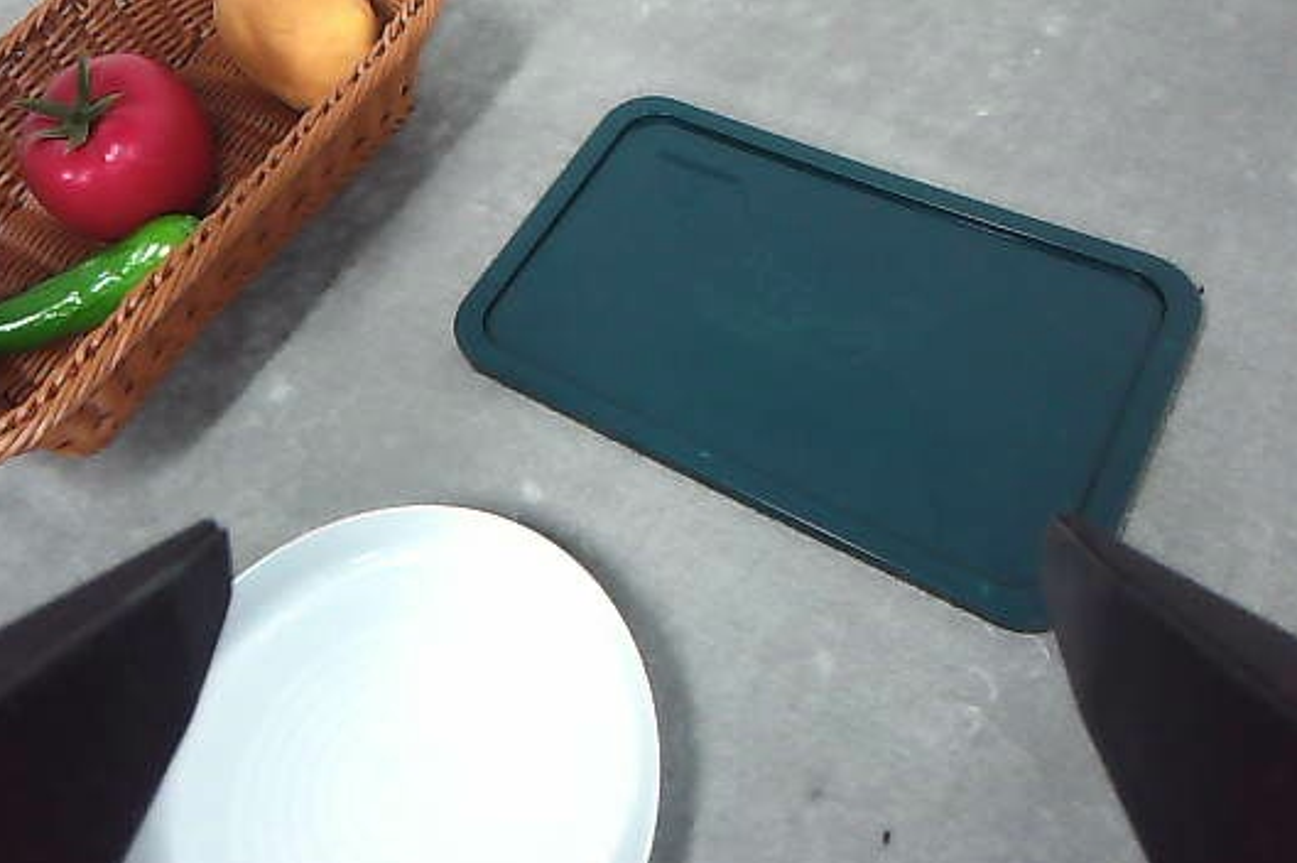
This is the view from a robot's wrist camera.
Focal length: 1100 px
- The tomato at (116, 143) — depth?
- 18.9 in
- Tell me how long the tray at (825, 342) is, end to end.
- 10.6 in
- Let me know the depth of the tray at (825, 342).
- 17.5 in
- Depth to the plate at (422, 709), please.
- 15.0 in
